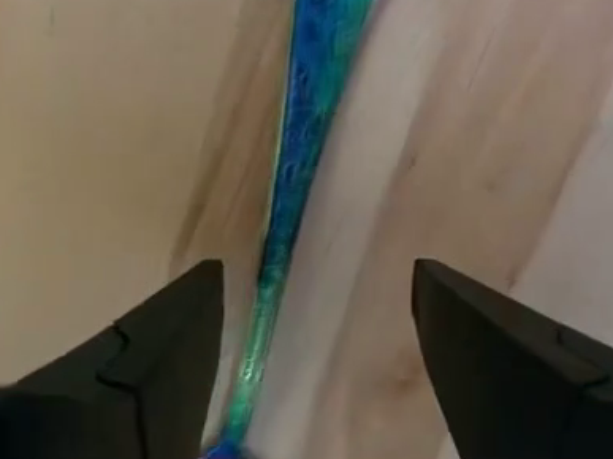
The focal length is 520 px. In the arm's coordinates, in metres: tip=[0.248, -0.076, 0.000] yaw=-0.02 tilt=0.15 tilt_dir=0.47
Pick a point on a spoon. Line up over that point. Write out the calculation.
Spoon: at (309, 138)
Spot straight below the gripper: (310, 255)
Error right in the image ~ -0.002 m
Error up in the image ~ 0.028 m
Image right, in the arm's axes = (cos(yaw), sin(yaw)) = (cos(-0.02), sin(-0.02)) = (1.000, -0.020)
Image up, in the arm's axes = (-sin(yaw), cos(yaw)) = (0.020, 1.000)
Move = error right * image right + error up * image up = -0.002 * (1.000, -0.020) + 0.028 * (0.020, 1.000) = (-0.001, 0.028) m
Target = tip + move = (0.248, -0.076) + (-0.001, 0.028) = (0.247, -0.048) m
Length of the move = sqrt((-0.001)**2 + 0.028**2) = 0.028 m
Lined up already (within 0.02 m)? 0.028 >= 0.02, so no
